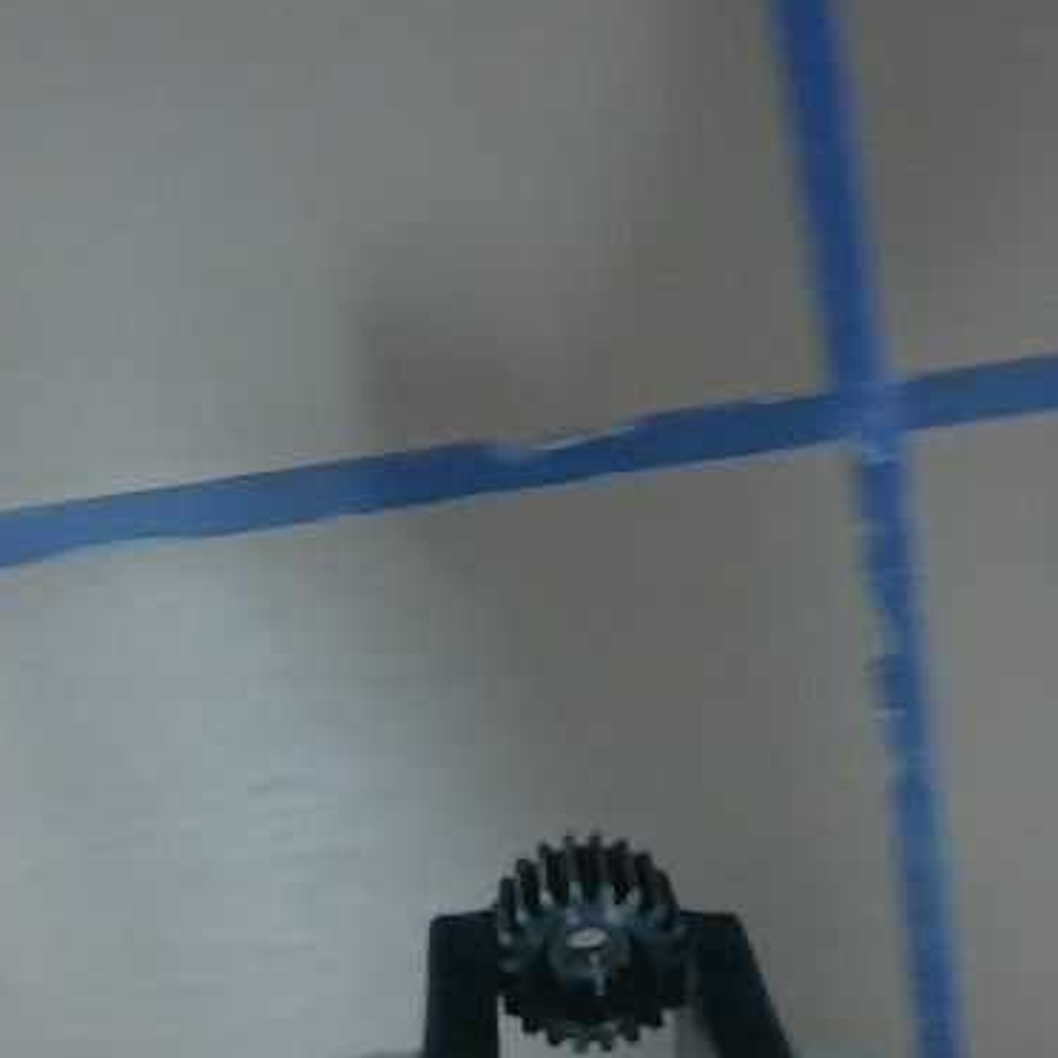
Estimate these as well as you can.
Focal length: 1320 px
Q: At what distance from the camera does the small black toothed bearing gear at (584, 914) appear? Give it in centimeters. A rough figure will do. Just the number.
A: 15
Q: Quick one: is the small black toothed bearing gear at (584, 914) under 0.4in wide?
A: No
